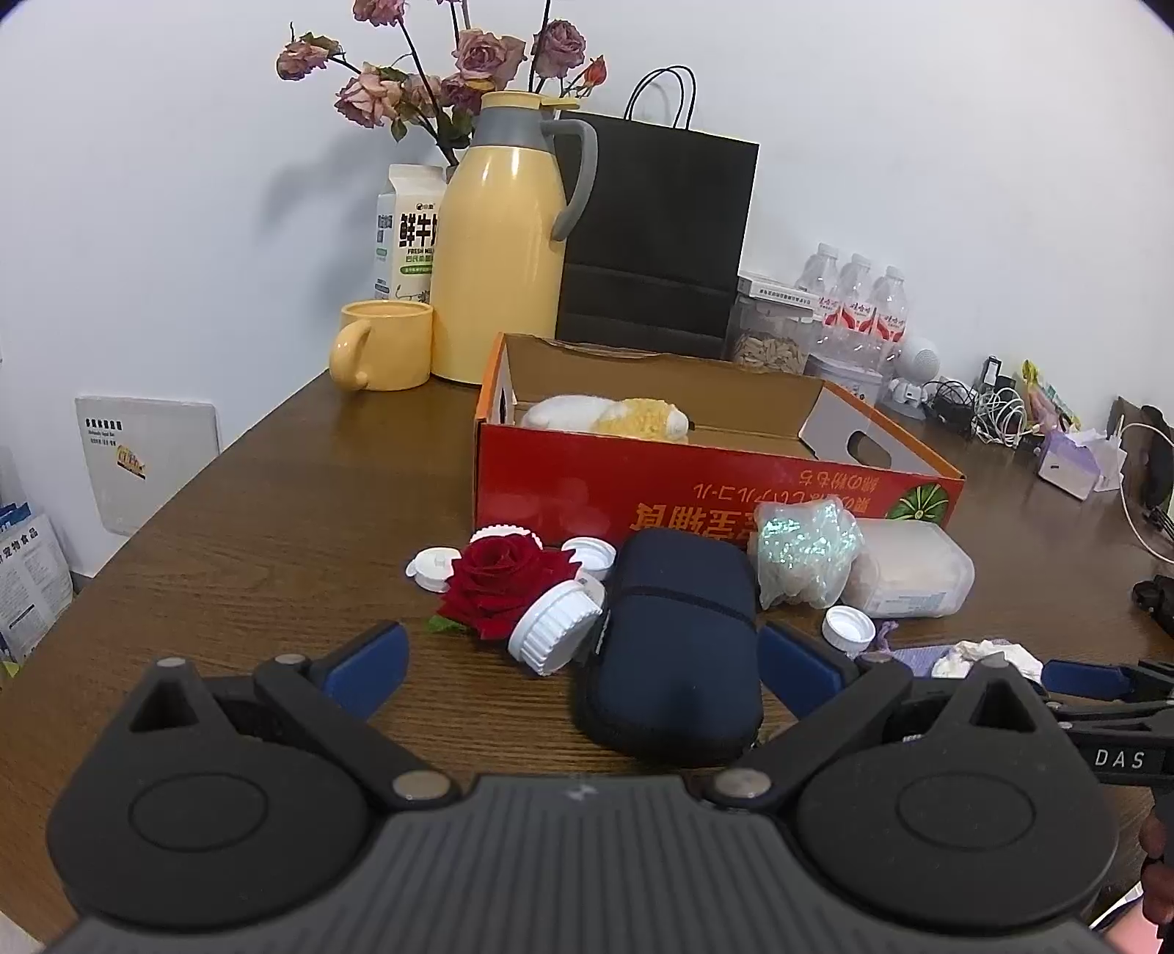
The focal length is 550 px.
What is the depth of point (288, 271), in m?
0.721
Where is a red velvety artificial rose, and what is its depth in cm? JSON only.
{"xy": [499, 574], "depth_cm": 22.2}
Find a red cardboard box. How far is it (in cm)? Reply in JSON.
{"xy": [789, 439], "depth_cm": 53.9}
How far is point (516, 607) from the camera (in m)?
0.219
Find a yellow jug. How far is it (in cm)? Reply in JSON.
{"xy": [507, 216], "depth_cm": 47.9}
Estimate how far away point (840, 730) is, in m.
0.070
